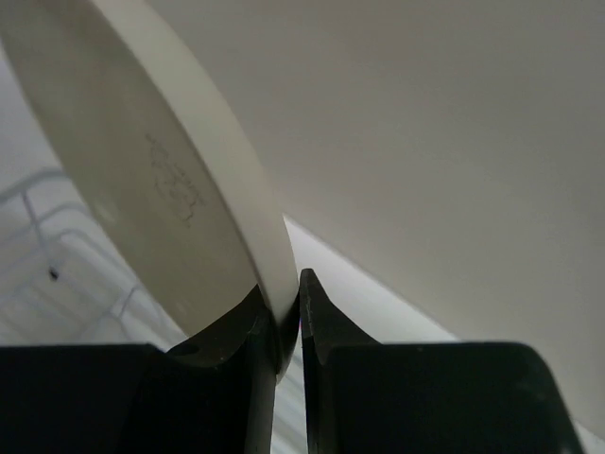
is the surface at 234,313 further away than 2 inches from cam Yes.
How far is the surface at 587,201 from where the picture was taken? About 30.2 centimeters from the camera.
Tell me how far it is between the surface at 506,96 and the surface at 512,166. About 6.3 centimeters apart.
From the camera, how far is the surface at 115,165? About 17.4 centimeters from the camera.
